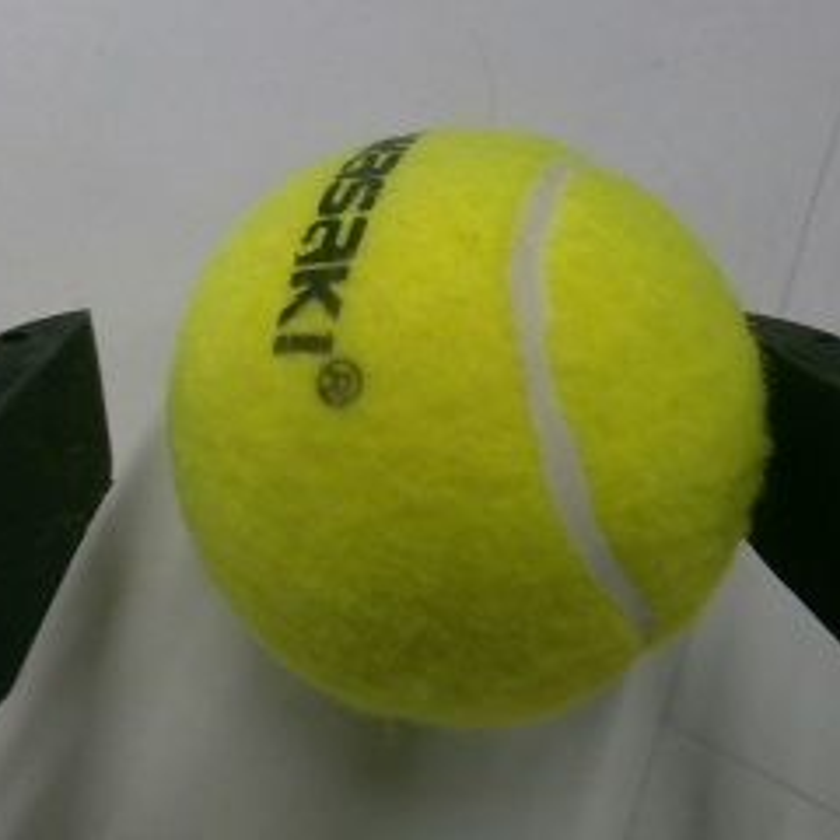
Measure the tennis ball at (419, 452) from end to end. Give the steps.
Actual span: about 5.3 cm
Opposite edges: (229, 597), (694, 243)
Span in pixels = sqrt((694 - 229)^2 + (597 - 243)^2) = 584 px
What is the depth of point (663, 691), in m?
0.115
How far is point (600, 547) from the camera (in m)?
0.061
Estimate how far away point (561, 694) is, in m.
0.068
